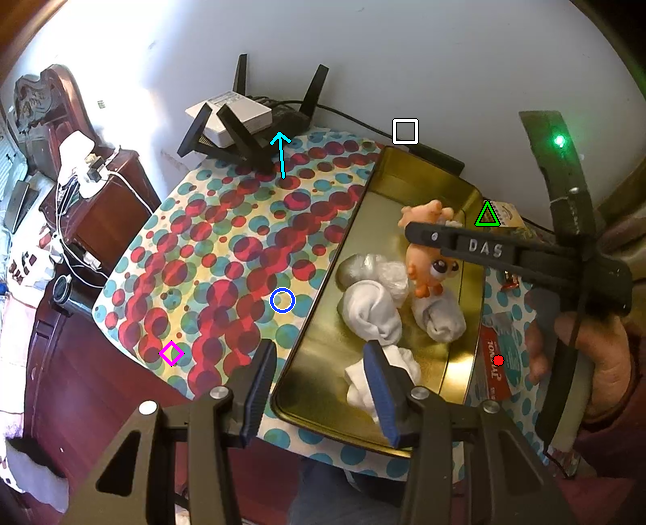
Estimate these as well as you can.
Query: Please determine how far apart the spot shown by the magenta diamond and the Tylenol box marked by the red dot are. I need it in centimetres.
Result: ~35.1 cm
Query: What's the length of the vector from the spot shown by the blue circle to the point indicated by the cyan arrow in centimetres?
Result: ~24.4 cm
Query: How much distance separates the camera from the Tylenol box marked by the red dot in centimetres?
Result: ~21.5 cm
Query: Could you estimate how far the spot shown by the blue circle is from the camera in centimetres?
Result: ~24.4 cm
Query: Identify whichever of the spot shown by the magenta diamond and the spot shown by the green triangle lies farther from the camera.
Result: The spot shown by the green triangle
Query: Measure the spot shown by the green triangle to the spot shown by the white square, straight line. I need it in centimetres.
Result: ~18.8 cm
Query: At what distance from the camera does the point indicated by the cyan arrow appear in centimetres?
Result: ~31.5 cm
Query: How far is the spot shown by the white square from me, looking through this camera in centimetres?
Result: ~34.3 cm
